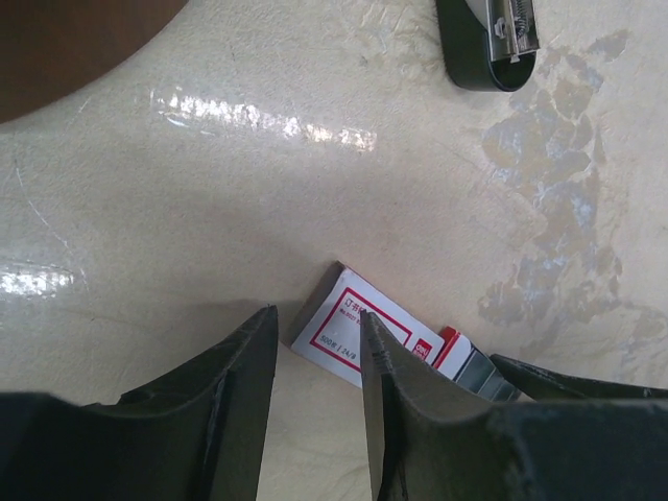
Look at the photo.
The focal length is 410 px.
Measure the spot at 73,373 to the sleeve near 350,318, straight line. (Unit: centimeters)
Approximately 9.9 cm.
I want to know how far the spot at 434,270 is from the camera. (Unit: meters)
Somewhere near 0.193 m.
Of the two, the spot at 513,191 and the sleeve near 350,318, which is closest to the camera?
The sleeve near 350,318, it seems.
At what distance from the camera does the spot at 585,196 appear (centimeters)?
Roughly 23.3 cm from the viewpoint.
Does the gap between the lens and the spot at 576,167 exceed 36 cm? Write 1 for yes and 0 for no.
0
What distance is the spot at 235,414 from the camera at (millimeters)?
86 mm.
